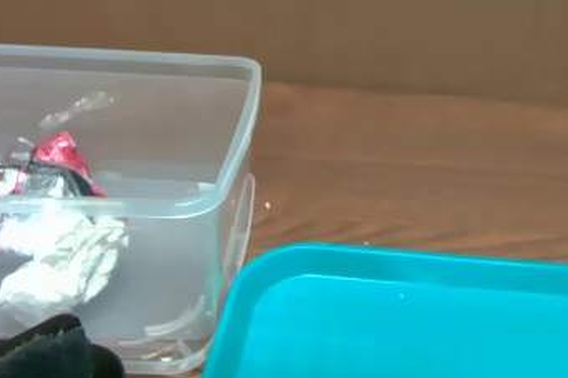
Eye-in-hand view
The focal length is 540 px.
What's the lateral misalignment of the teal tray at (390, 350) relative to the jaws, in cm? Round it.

2 centimeters right

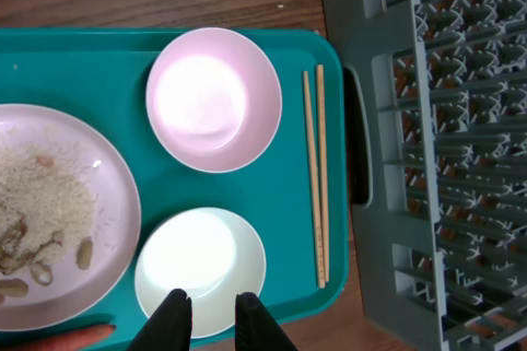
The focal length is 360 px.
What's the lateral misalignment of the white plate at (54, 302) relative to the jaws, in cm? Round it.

14 centimeters left

